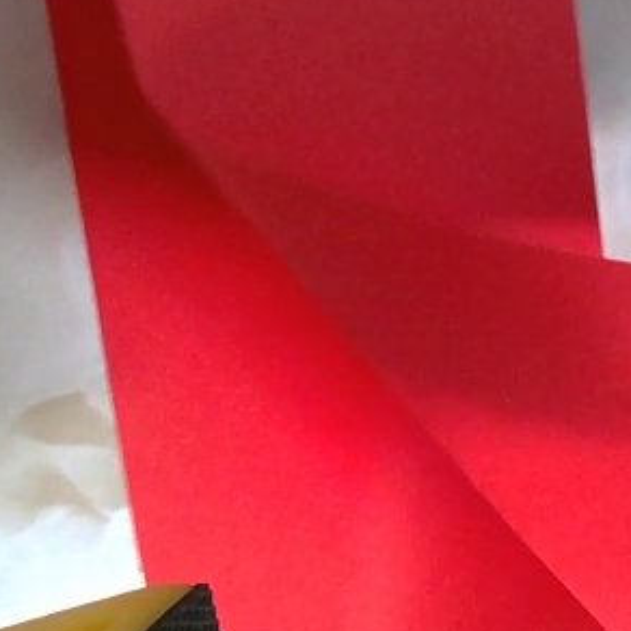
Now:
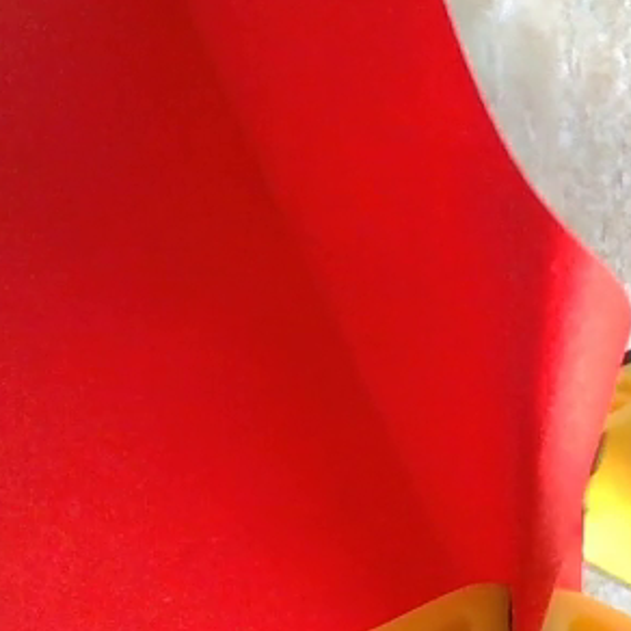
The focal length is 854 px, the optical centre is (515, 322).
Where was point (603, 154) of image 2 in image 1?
out of view
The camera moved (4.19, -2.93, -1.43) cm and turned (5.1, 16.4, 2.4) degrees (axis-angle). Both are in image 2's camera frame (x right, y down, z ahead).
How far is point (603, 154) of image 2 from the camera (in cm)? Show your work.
In image 1: out of view, so can't triangulate
Estimated depth ≈ 53.5 cm
